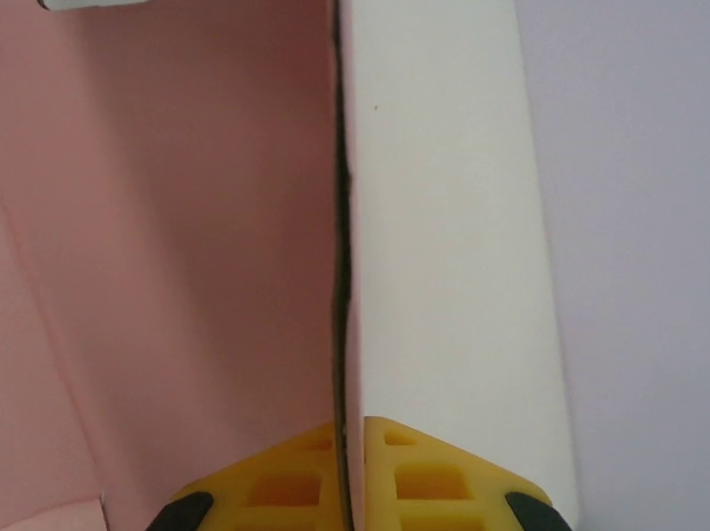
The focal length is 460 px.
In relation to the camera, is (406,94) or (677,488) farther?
(677,488)

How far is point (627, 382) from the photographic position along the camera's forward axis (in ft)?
1.54

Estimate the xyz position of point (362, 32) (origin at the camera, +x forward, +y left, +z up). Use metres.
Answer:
(0.266, -0.004, 0.136)

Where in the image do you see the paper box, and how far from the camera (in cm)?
(153, 246), 18.0 cm

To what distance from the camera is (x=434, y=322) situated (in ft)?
1.08

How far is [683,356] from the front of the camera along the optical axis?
1.368 ft

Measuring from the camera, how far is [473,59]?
0.35m

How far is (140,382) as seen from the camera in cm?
17.3

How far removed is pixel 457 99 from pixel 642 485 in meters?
0.48

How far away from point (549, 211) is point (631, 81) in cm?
13.3

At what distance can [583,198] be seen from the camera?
425 mm

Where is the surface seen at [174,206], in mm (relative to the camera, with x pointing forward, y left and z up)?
(186, 74, 24)

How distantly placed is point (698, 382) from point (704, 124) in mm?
233

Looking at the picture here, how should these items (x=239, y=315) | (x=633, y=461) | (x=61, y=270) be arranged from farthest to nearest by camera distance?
1. (x=633, y=461)
2. (x=239, y=315)
3. (x=61, y=270)

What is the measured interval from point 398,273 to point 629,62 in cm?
25.7

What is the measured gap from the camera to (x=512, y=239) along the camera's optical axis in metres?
0.41

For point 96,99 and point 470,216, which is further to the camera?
point 470,216

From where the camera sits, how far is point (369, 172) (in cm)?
27.5
